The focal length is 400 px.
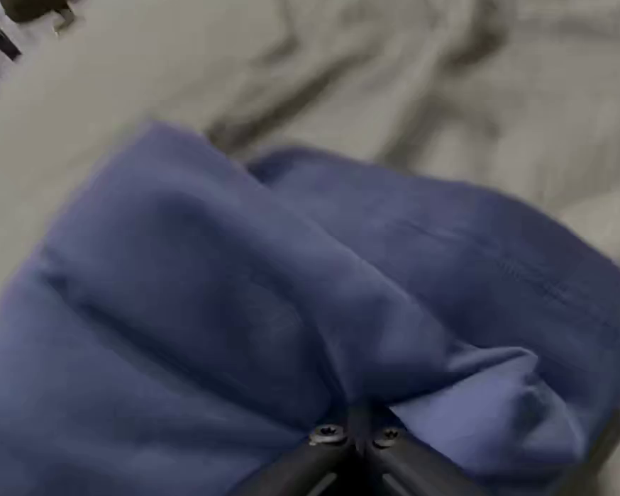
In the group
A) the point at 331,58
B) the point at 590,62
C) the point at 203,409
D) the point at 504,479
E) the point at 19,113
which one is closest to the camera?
the point at 504,479

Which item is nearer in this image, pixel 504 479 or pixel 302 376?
pixel 504 479

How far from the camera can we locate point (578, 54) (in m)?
0.156

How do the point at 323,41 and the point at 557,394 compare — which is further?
the point at 323,41

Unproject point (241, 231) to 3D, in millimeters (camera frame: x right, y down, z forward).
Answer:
(-19, -5, 112)

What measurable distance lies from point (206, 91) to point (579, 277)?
226 mm

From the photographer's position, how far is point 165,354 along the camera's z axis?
0.358 feet

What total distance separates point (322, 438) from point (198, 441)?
1.42 inches

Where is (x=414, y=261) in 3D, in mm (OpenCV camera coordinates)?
(29, 4, 108)

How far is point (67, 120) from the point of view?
1.028 ft

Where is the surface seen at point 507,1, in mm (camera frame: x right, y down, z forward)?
(117, -152, 195)

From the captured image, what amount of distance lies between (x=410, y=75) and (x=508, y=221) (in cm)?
10.9

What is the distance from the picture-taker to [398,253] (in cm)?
11.1

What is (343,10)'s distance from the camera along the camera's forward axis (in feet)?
0.785

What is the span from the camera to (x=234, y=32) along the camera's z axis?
10.89 inches

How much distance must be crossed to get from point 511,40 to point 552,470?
7.84 inches

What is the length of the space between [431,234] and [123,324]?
0.303 ft

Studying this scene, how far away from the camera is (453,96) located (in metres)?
0.166

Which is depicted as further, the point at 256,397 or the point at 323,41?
the point at 323,41

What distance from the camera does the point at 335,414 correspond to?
0.106 meters

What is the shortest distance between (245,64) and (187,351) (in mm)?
195

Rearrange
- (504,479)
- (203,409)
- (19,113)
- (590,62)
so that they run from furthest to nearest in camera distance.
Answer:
(19,113) > (590,62) > (203,409) > (504,479)

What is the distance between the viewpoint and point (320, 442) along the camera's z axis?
8.7 centimetres
